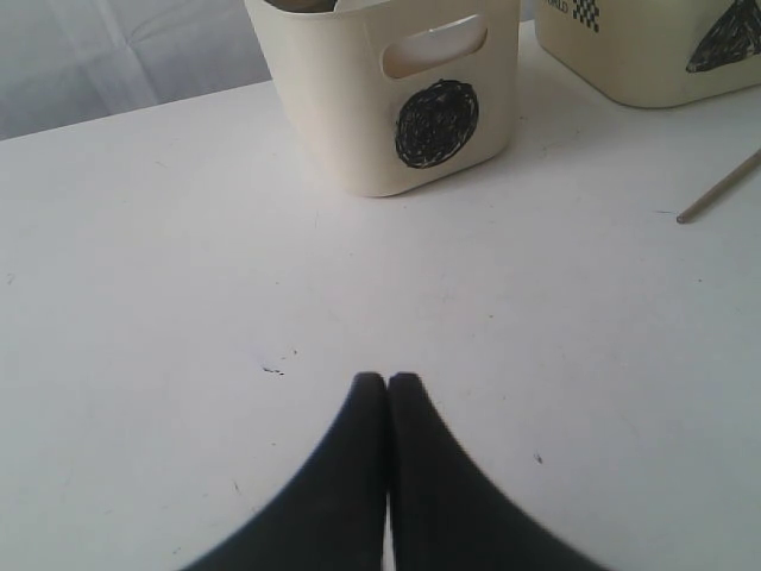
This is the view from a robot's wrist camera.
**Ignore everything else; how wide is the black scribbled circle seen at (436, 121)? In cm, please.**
6.7 cm

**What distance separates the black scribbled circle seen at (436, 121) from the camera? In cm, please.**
42.0 cm

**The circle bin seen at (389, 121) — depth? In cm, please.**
40.6 cm

